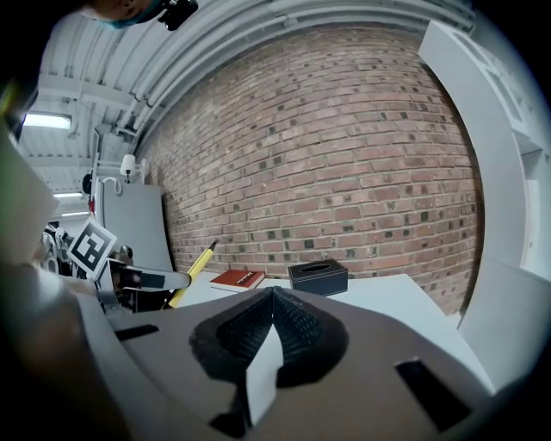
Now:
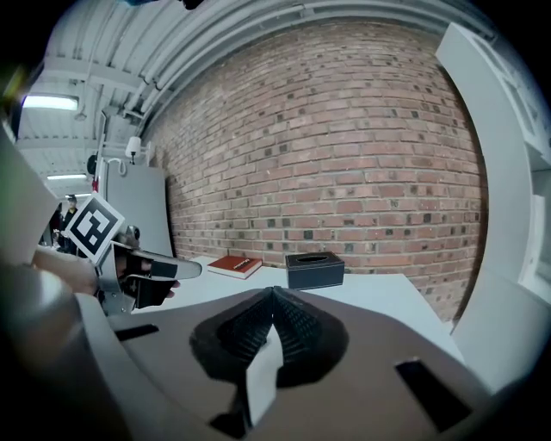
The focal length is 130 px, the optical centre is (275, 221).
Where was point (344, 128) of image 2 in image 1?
[336, 136]
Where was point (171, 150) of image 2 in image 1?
[166, 166]
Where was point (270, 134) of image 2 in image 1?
[264, 147]
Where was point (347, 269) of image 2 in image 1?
[350, 274]
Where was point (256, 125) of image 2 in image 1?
[249, 138]
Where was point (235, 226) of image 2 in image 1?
[235, 240]
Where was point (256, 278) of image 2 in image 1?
hidden
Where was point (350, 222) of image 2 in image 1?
[350, 228]
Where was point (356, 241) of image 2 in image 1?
[357, 246]
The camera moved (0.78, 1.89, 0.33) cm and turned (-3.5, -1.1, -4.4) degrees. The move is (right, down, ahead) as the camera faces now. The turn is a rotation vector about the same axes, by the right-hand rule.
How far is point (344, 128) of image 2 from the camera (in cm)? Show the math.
Match in image 1: (336, 136)
Lens distortion: too large to triangulate
Depth: about 44.7 cm
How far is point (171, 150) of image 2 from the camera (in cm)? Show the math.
Match in image 1: (166, 166)
Lens distortion: too large to triangulate
Depth: about 94.3 cm
